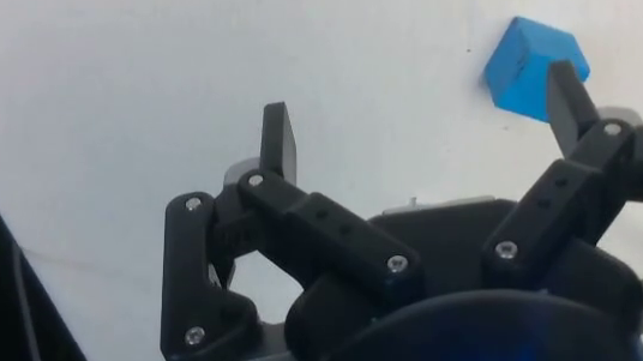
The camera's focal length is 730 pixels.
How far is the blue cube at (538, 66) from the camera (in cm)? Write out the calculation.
True span ≈ 6.9 cm
Opposite edges: (522, 115), (551, 28)
Span in the image = sqrt((551 - 522)^2 + (115 - 28)^2) = 92 px
Depth = focal length * true span / span in the image = 730 * 6.9 / 92 = 54.8 cm
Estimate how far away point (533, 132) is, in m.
0.602
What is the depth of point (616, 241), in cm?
68.2
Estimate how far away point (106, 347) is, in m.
0.796
